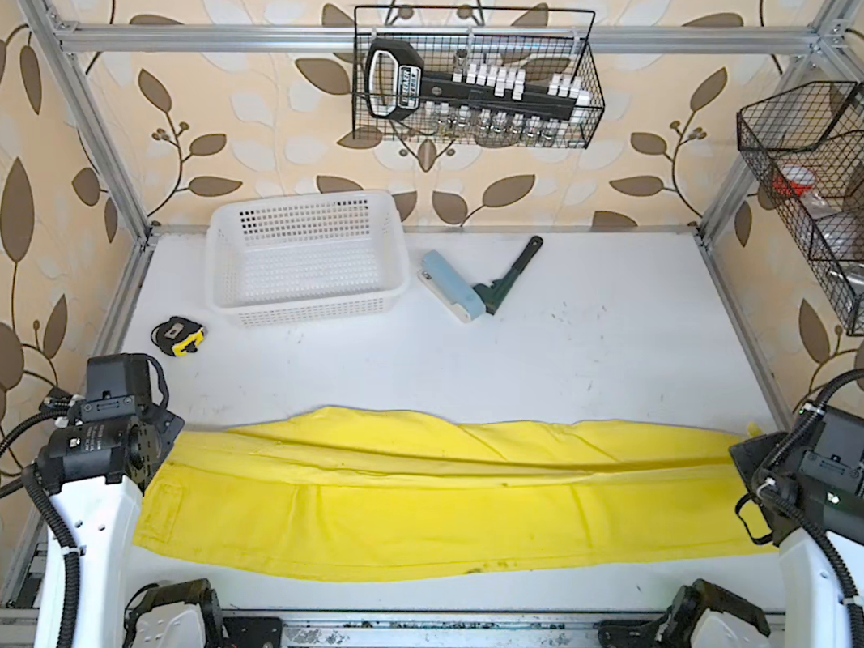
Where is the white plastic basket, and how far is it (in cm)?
(329, 259), 118.5 cm
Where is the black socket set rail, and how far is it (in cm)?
(397, 78), 86.0 cm
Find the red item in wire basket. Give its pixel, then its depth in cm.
(781, 185), 83.7 cm
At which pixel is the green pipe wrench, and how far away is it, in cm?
(494, 292), 111.2 cm
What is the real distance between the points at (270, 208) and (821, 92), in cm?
94.1
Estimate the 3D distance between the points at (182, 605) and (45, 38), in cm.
83.9
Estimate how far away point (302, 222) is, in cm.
116.0
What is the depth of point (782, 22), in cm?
92.6
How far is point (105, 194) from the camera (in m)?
1.152
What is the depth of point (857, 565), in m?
0.493
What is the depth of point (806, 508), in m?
0.525
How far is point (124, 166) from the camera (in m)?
1.153
